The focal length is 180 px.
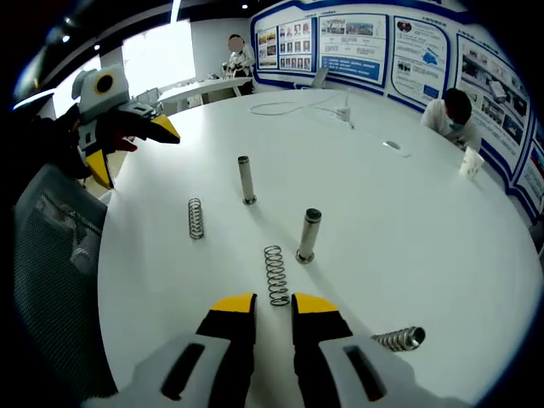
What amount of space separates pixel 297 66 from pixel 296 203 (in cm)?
347.9

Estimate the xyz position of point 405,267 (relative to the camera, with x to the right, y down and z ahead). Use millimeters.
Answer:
(134, 59, 142)

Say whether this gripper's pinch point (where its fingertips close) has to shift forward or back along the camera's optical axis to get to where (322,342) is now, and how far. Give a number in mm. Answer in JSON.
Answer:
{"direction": "back", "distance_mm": 74}

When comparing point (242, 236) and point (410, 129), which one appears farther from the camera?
point (410, 129)

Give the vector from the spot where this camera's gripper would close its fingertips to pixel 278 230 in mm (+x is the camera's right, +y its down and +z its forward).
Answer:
(-1, -41, 56)

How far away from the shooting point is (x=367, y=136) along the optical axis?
1.189 feet

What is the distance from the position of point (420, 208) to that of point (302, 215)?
0.182 meters

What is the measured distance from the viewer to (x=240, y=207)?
20.5 centimetres

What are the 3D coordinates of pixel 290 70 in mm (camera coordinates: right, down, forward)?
(294, -2701, 2699)

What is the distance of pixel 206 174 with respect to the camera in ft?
0.839

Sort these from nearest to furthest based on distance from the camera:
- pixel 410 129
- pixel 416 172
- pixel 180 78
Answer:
pixel 416 172, pixel 410 129, pixel 180 78

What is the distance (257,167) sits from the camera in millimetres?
264

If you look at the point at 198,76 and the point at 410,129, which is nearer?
the point at 410,129

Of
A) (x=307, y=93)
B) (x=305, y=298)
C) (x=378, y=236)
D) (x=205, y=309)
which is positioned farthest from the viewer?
(x=307, y=93)

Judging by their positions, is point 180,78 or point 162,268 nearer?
point 162,268

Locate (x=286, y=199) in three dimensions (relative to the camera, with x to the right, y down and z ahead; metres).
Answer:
(0.013, -0.013, 0.213)

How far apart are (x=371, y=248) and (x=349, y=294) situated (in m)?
0.056

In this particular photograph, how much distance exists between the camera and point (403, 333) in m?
0.066

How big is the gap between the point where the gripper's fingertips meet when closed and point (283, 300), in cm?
1.3

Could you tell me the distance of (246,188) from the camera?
0.194m

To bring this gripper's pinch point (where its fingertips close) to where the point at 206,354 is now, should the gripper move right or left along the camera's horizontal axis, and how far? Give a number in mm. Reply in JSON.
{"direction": "left", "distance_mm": 32}

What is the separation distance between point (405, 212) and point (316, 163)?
15.4 cm

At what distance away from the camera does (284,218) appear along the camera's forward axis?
19.3 cm

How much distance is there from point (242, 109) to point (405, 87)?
6.542ft

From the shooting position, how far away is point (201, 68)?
120.49 inches

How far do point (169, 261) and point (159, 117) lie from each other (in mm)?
158

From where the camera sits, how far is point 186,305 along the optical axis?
12.5cm
